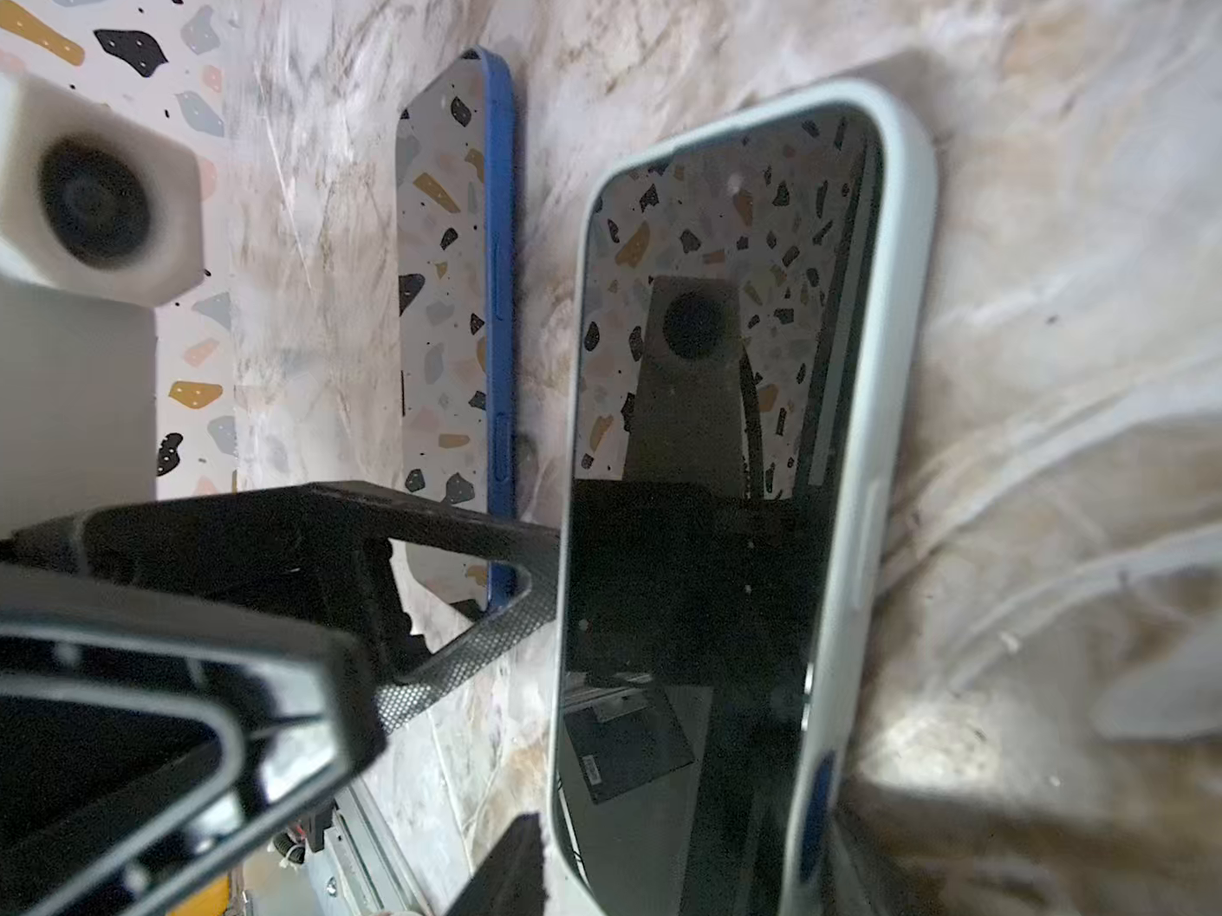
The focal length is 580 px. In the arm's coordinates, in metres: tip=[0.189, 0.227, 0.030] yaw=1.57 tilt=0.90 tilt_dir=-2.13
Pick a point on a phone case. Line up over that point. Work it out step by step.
Phone case: at (457, 120)
Spot straight below the gripper: (719, 827)
Gap right in the picture: about -0.093 m
Gap up in the picture: about 0.148 m
Picture right, in the arm's axes = (cos(yaw), sin(yaw)) = (cos(1.57), sin(1.57)) = (0.001, 1.000)
Picture up, in the arm's axes = (-sin(yaw), cos(yaw)) = (-1.000, 0.001)
Move = gap right * picture right + gap up * picture up = -0.093 * (0.001, 1.000) + 0.148 * (-1.000, 0.001) = (-0.148, -0.093) m
Target = tip + move = (0.189, 0.227) + (-0.148, -0.093) = (0.041, 0.134) m
Distance to move = sqrt((-0.148)^2 + (-0.093)^2) = 0.175 m
Lined up already (within 0.02 m)? 0.175 >= 0.02, so no
